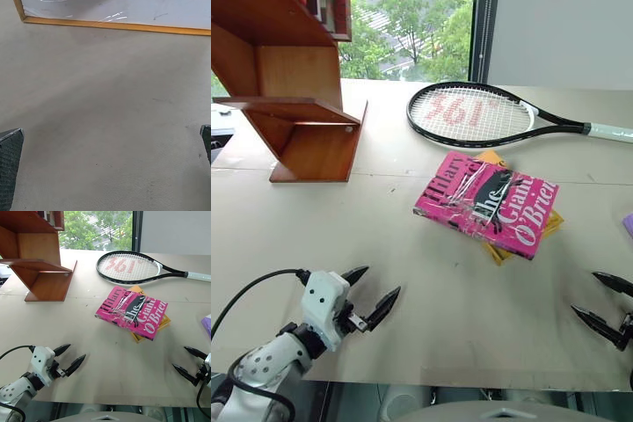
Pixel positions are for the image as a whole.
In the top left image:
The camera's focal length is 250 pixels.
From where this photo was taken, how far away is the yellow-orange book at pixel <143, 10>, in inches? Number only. 7.0
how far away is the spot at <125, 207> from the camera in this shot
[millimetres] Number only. 92
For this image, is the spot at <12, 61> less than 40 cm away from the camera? yes
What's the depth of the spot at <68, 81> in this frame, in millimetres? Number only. 146
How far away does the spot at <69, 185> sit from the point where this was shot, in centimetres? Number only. 9.9
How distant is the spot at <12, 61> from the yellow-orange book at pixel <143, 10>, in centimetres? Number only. 9.8
